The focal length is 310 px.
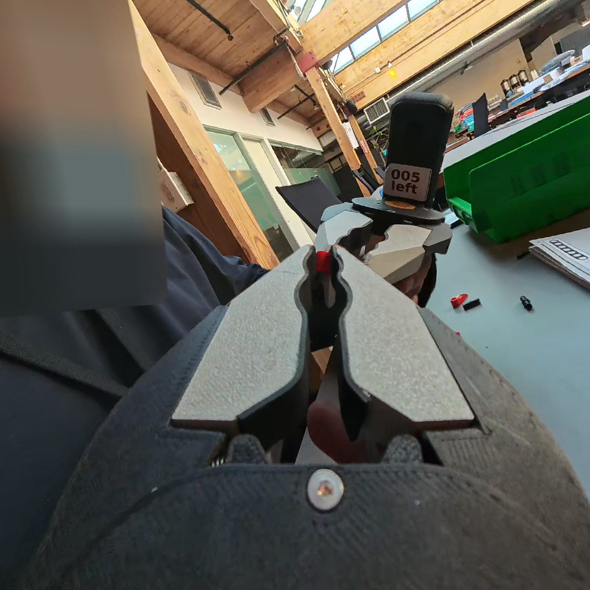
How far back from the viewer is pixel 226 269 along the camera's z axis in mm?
430

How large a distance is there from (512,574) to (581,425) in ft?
0.496

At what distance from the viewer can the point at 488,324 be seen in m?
0.245

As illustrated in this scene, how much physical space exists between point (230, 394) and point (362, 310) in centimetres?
4.4

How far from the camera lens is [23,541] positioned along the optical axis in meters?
0.185

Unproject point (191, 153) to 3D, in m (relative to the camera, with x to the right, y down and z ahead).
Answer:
(-0.297, -0.425, 0.924)

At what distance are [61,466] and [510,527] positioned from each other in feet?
0.810

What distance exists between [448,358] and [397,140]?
0.211 m

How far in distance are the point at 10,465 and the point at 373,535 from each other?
0.230m

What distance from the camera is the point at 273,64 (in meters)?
4.621

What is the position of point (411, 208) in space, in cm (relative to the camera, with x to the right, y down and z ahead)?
(9.7, -7.2, 23.9)

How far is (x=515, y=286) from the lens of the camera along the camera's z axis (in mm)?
272

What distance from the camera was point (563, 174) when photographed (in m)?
0.311

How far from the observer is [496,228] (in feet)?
1.170

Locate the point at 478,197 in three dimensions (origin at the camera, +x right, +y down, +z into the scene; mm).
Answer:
(222, -119, 344)

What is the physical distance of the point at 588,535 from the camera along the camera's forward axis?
0.152 feet

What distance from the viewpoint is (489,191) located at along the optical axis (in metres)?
0.338
